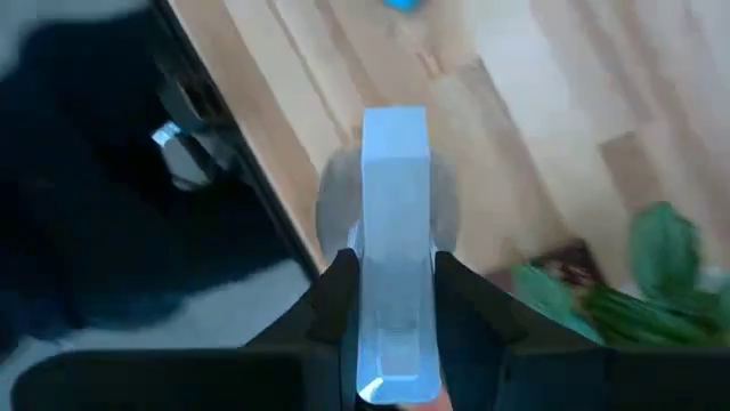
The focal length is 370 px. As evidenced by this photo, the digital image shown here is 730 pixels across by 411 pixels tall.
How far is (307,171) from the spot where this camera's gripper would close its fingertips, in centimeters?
26.5

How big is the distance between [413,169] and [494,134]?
231mm

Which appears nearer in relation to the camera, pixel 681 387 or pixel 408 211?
pixel 681 387

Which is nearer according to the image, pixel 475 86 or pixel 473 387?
pixel 473 387

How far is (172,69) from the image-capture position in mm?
333

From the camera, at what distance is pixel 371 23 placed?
31.7 centimetres

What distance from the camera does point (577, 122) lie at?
28.0 centimetres

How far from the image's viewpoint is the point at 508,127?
0.30 meters

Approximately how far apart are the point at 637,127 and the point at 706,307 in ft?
0.46

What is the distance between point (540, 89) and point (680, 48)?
0.296ft

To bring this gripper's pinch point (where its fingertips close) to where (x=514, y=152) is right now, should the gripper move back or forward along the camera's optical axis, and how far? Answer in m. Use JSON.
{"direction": "forward", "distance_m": 0.190}

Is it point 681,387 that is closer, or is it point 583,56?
point 681,387

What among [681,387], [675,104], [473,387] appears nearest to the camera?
[681,387]

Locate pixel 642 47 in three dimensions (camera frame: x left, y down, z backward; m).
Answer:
(-0.197, -0.114, -0.259)

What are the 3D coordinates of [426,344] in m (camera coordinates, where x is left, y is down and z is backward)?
(-0.016, 0.035, -0.095)

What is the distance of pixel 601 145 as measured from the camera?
0.28m

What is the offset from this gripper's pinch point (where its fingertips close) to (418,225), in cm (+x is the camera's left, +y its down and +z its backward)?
(-0.3, -1.4, 1.4)

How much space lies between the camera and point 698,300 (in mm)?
191

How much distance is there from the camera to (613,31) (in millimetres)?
263

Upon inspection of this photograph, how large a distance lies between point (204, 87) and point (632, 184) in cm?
37.3

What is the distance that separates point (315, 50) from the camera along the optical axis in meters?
0.33

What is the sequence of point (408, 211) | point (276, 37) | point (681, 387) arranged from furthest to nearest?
point (276, 37) > point (408, 211) > point (681, 387)

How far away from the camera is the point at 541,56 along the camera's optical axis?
281 millimetres

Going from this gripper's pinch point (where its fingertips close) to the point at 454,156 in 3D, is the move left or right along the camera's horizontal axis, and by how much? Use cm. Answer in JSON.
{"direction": "right", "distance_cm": 6.6}

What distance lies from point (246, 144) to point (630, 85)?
33.1cm

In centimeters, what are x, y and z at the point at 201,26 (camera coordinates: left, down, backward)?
(16.1, -17.7, -36.0)

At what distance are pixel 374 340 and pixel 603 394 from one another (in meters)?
0.06
